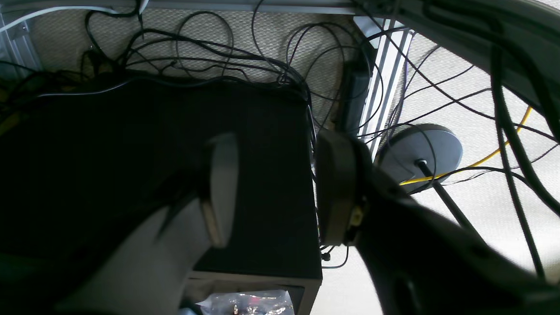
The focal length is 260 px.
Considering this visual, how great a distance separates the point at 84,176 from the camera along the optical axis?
361 millimetres

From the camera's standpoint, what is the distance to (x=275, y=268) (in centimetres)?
26.6

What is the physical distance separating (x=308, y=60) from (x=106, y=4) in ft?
1.321

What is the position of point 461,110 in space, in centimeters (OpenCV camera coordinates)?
(42.5, -10.9, 61.1)

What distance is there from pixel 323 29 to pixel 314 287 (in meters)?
0.464

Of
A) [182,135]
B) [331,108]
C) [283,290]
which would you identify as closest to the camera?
[283,290]

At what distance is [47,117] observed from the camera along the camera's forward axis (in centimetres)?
44.8

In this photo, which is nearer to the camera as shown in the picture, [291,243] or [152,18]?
[291,243]

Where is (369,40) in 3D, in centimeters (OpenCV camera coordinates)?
(17.6, -23.0, 52.2)

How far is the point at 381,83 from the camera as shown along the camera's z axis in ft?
1.867

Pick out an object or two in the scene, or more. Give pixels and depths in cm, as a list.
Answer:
- black box (137, 173): 37.4 cm

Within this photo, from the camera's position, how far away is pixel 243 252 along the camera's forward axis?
278 millimetres

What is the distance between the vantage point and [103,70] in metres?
0.594

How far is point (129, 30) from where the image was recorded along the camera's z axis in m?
0.543

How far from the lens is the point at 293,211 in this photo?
335mm

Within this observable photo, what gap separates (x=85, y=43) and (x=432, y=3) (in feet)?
2.153

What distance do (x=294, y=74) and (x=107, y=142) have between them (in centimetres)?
37.5

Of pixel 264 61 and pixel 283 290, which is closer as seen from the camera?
pixel 283 290
